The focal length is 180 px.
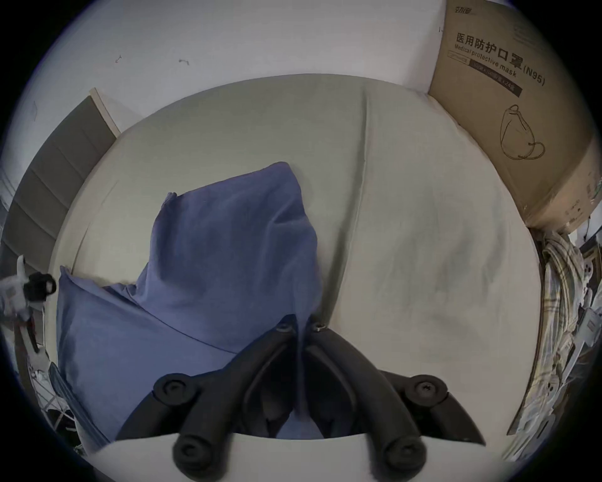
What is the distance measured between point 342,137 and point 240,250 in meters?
0.199

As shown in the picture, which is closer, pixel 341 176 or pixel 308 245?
pixel 308 245

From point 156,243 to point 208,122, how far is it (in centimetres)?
28.0

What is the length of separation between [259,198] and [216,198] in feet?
0.163

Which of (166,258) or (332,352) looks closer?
(332,352)

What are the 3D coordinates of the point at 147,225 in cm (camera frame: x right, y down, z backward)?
(-19.4, -2.0, -17.0)

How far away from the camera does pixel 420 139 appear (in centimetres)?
22.1

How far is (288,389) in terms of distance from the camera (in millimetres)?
73

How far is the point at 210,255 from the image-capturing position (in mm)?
151

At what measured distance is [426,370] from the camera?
9.5 centimetres

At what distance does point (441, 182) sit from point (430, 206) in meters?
0.060

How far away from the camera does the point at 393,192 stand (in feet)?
0.556

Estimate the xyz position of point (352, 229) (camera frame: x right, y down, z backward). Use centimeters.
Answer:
(4.5, -1.0, -15.2)

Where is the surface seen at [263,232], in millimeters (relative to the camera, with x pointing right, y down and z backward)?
(-33, -8, -155)

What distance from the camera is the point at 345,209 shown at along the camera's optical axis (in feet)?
0.531

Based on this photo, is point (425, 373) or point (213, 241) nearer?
point (425, 373)

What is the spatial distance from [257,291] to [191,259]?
0.244 feet

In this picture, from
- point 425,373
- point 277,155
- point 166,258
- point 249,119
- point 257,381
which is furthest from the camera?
point 249,119

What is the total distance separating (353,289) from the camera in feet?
0.425

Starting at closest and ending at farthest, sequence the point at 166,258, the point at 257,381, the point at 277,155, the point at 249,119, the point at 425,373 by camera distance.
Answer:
the point at 257,381
the point at 425,373
the point at 166,258
the point at 277,155
the point at 249,119

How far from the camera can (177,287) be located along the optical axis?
13.6cm

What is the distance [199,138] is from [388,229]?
12.75 inches

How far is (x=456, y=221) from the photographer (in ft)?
0.496
